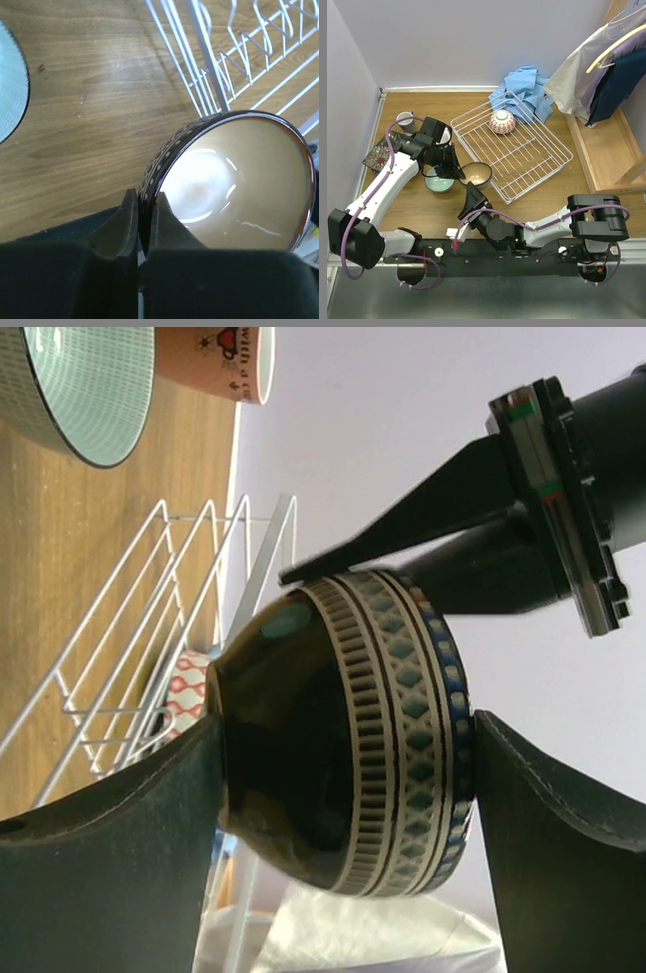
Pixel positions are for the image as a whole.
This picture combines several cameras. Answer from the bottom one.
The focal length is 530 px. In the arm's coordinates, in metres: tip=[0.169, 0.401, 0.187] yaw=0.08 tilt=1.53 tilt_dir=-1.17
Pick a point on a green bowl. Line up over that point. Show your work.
Green bowl: at (77, 381)
Going straight down, the gripper lands at: (224, 712)
Gap right in the image ≈ 0.061 m (measured in the arm's xy plane; from this camera angle, the point appears left of the landing spot)
Gap up in the image ≈ -0.154 m (measured in the arm's xy plane; from this camera angle, the point appears above the landing spot)
Image right, in the arm's axes = (cos(yaw), sin(yaw)) = (cos(0.08), sin(0.08)) = (0.997, 0.080)
Image up, in the arm's axes = (-sin(yaw), cos(yaw)) = (-0.080, 0.997)
Move = gap right × image right + gap up × image up = 0.061 × (0.997, 0.080) + (-0.154) × (-0.080, 0.997) = (0.073, -0.149) m
New position = tip + move = (0.169, 0.401) + (0.073, -0.149) = (0.242, 0.252) m
Length of the move = √(0.073² + (-0.149)²) = 0.166 m
Lined up before moving (within 0.02 m)? 0.166 ≥ 0.02, so no
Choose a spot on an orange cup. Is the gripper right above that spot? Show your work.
Orange cup: at (220, 353)
Going straight down, the gripper lands at: (224, 712)
Gap right in the image ≈ 0.071 m
Gap up in the image ≈ -0.291 m (measured in the arm's xy plane; from this camera angle, the point appears above the landing spot)
Image right, in the arm's axes = (cos(yaw), sin(yaw)) = (cos(0.08), sin(0.08)) = (0.997, 0.080)
Image up, in the arm's axes = (-sin(yaw), cos(yaw)) = (-0.080, 0.997)
Move = gap right × image right + gap up × image up = 0.071 × (0.997, 0.080) + (-0.291) × (-0.080, 0.997) = (0.094, -0.284) m
New position = tip + move = (0.169, 0.401) + (0.094, -0.284) = (0.263, 0.117) m
Length of the move = √(0.094² + (-0.284)²) = 0.299 m
Lined up (within 0.02 m)? 0.299 ≥ 0.02, so no
